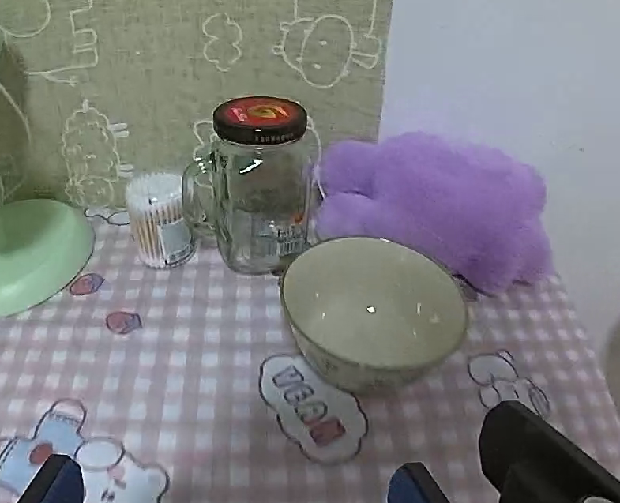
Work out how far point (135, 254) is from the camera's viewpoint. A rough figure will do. 17 in
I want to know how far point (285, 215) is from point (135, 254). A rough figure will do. 6 in
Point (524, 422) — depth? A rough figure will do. 4 in
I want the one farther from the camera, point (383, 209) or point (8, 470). point (383, 209)
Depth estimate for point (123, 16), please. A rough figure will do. 15 in
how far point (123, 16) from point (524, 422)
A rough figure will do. 17 in
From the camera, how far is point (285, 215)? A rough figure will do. 15 in
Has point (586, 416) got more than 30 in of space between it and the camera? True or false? false
